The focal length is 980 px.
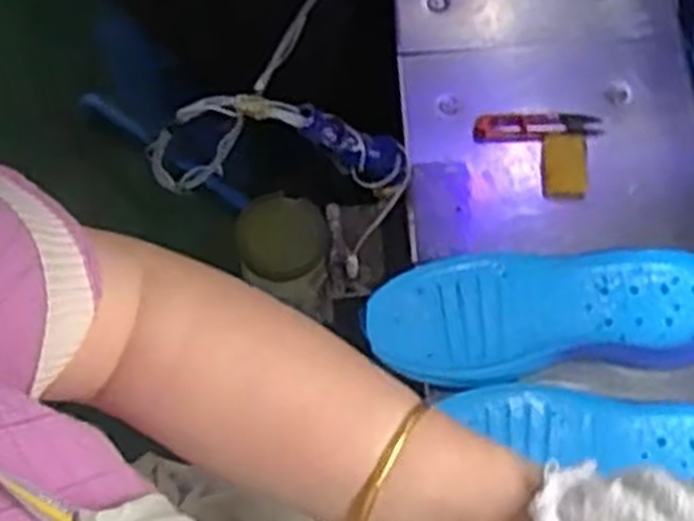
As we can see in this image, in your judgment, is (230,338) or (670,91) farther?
(670,91)

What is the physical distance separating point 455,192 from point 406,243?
56 millimetres

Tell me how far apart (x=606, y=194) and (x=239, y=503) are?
412 mm

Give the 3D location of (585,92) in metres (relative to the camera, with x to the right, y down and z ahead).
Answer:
(0.194, -0.137, 0.798)

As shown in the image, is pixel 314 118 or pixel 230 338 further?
pixel 314 118

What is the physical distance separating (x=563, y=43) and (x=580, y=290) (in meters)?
0.236

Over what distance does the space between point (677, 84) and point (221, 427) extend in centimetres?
58.5

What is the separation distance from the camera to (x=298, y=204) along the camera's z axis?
815 millimetres

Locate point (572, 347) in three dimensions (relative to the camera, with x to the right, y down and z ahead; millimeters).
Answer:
(160, 62, 695)

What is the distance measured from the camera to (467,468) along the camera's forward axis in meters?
0.366

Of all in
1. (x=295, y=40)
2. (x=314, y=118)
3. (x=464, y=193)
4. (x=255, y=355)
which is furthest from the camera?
(x=295, y=40)

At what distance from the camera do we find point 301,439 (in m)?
0.377

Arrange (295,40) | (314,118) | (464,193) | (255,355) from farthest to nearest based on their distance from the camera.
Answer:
(295,40), (464,193), (314,118), (255,355)

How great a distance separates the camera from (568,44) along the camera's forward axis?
2.700ft

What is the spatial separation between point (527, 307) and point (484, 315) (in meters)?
0.031

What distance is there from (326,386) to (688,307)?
410 millimetres

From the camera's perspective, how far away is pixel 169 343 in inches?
14.64

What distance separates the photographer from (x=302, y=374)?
37.4cm

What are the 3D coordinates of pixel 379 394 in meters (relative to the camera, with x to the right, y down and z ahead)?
(0.013, 0.052, 0.380)

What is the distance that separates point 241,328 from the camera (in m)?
0.381

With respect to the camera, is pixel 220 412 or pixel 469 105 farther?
pixel 469 105

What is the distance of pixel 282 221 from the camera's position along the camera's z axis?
81.0cm

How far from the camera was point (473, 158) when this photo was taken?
78.6 centimetres
